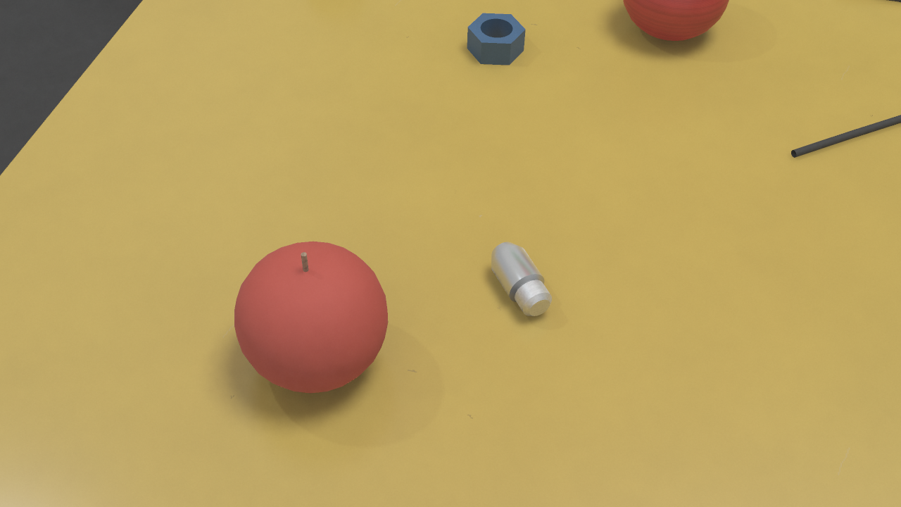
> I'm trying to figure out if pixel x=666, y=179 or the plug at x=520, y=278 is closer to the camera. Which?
The plug at x=520, y=278.
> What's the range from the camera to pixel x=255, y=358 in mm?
About 463 mm.
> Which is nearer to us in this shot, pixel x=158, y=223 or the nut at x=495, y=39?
Pixel x=158, y=223.
